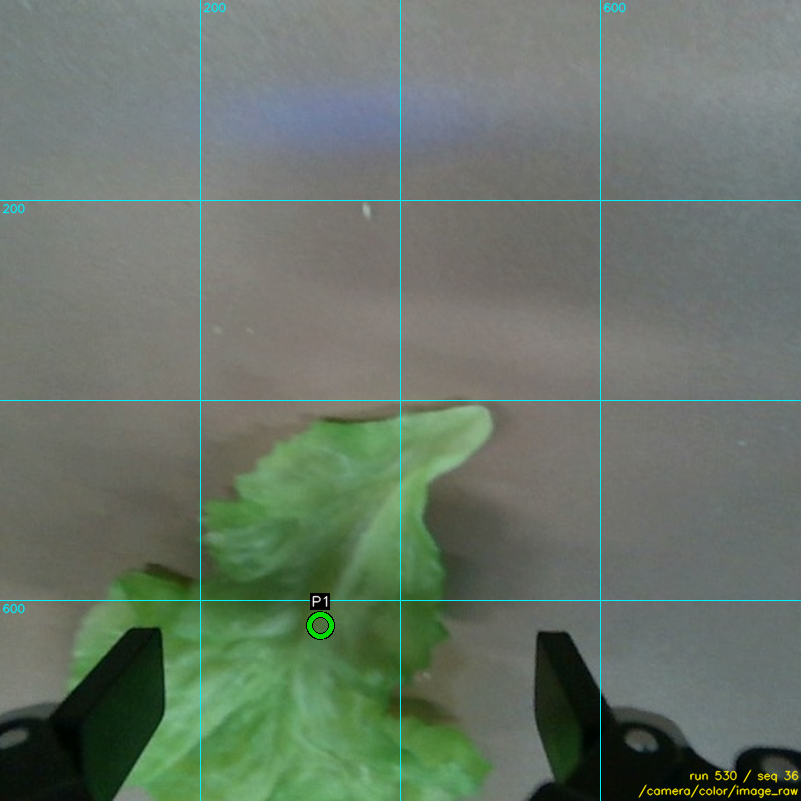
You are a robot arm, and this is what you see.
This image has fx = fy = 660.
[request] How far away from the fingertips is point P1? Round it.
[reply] About 1 centimetre straight-line.
